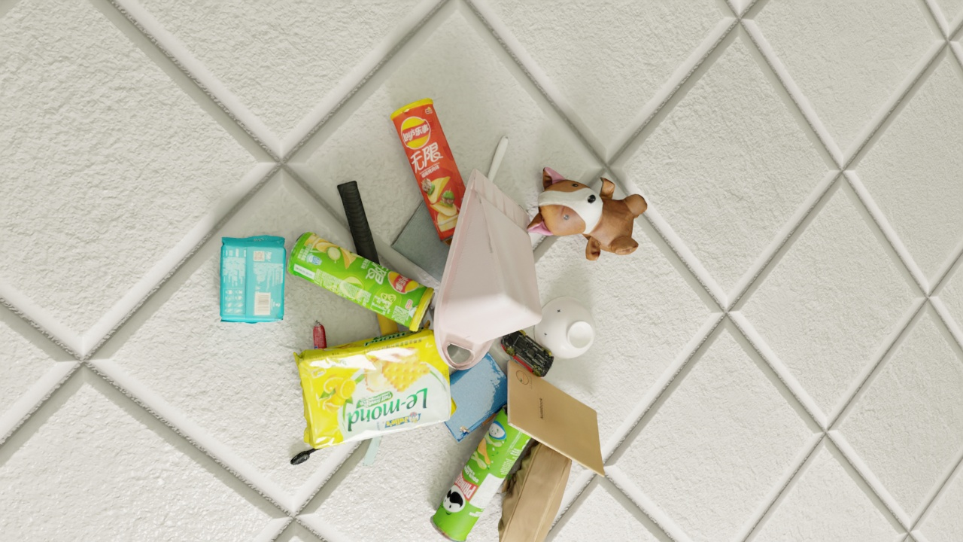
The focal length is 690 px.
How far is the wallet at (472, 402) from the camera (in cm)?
118.3
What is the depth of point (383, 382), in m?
1.036
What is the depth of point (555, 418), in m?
1.179
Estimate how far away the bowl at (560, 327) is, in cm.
122.3
